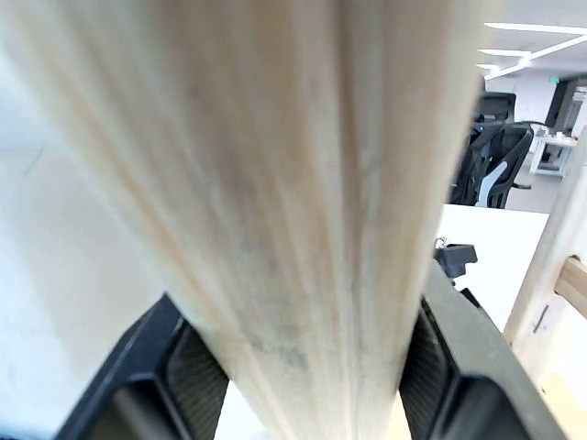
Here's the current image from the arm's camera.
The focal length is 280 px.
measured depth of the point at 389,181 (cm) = 6
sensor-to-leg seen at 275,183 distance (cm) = 6
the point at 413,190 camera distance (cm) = 6
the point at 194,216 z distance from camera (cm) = 7
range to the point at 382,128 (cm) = 6
